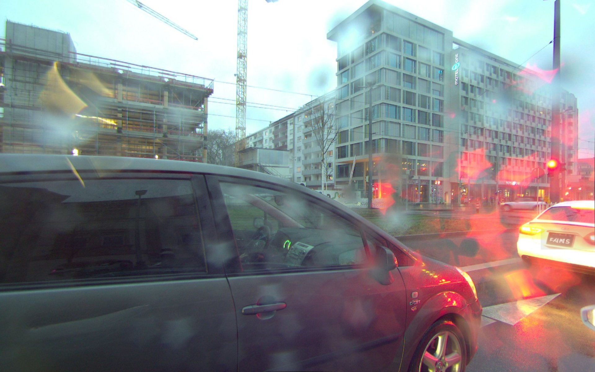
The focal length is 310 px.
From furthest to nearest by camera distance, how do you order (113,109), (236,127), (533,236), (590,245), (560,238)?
(236,127)
(113,109)
(533,236)
(560,238)
(590,245)

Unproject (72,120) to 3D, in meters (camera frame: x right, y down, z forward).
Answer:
(-26.83, -7.72, 35.95)

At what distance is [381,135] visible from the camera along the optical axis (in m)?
55.5

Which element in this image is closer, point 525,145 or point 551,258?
point 551,258

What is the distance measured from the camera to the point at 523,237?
18.5 feet

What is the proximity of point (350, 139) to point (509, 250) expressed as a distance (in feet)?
191

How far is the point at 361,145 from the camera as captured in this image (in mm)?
59454

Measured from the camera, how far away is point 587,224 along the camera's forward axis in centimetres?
494

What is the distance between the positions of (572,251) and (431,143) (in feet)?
204

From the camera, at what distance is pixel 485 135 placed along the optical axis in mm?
68232

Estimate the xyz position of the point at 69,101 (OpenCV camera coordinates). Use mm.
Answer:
(-28767, -10400, 38132)

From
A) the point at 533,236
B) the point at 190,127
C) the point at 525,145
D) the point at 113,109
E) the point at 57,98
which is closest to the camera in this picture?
the point at 533,236

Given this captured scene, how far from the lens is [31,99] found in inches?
1368

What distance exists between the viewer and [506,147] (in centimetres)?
7291

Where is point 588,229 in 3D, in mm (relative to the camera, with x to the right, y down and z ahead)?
(4631, 633, 4898)

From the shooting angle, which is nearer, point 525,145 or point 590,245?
point 590,245

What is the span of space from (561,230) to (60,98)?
152 ft

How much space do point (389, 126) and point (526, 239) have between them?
53584 millimetres

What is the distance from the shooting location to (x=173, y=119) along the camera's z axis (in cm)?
4728

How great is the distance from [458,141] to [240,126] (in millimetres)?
46156

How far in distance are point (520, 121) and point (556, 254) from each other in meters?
88.9

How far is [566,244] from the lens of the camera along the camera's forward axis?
506cm

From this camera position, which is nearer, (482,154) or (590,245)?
(590,245)
